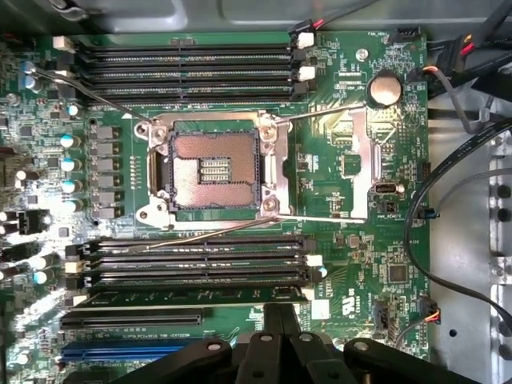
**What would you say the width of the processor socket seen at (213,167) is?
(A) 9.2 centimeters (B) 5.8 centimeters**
(B) 5.8 centimeters

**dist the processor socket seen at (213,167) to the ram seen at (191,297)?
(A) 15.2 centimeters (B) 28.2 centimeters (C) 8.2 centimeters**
(C) 8.2 centimeters

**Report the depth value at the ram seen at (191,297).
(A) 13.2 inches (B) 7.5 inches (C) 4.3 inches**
(B) 7.5 inches

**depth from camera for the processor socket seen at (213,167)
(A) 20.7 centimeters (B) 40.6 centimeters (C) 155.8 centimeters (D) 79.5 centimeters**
(A) 20.7 centimeters

